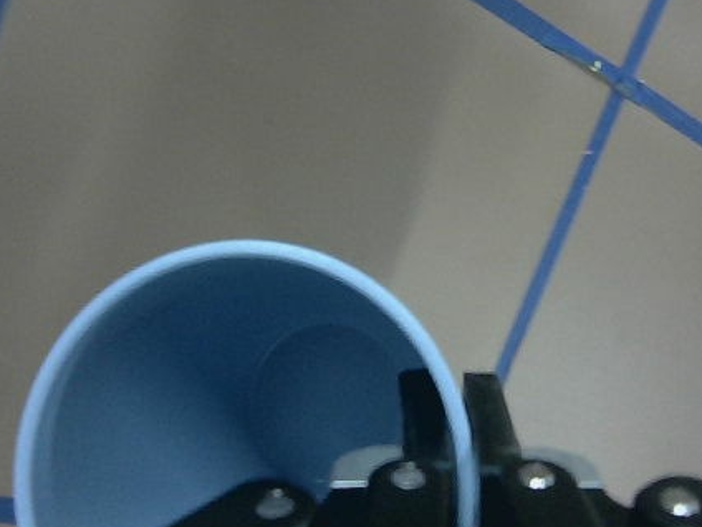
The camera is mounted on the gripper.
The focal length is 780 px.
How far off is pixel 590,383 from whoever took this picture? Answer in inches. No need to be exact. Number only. 15
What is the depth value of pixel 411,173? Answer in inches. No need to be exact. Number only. 12
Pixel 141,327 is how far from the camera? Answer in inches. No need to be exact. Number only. 7
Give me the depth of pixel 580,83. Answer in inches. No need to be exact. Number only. 13
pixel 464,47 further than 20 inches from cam Nope.
